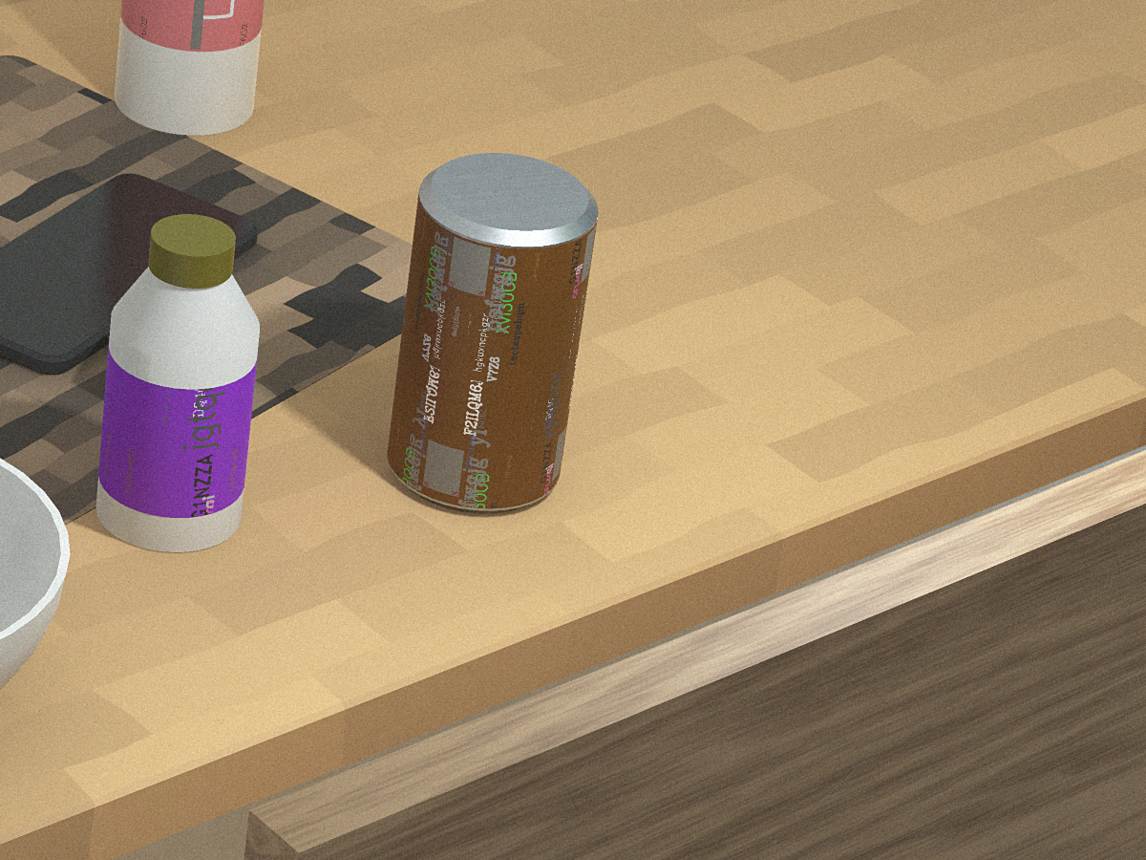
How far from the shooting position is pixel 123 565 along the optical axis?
1534 mm

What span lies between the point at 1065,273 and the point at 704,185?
159mm

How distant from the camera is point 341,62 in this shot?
1887mm

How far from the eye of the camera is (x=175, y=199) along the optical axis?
1.747 m

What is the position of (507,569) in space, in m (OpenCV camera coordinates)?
(-0.024, 0.051, 1.563)

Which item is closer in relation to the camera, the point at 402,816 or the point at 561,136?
the point at 402,816

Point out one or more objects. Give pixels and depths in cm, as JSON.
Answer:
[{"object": "can", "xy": [491, 332], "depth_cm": 154.5}, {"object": "bottle", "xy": [179, 394], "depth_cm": 150.8}]

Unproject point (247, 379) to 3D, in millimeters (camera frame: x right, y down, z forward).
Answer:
(-116, -18, 1523)

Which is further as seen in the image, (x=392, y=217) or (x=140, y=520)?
(x=392, y=217)

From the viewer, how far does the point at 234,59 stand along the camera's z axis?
180.1cm

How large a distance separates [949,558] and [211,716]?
0.366 meters

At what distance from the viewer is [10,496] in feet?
4.812

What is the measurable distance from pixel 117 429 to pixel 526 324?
0.153m

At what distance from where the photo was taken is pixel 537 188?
155.6cm

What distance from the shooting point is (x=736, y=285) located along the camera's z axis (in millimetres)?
1763

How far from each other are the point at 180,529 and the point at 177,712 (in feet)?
0.322

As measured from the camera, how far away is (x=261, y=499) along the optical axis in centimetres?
158.2
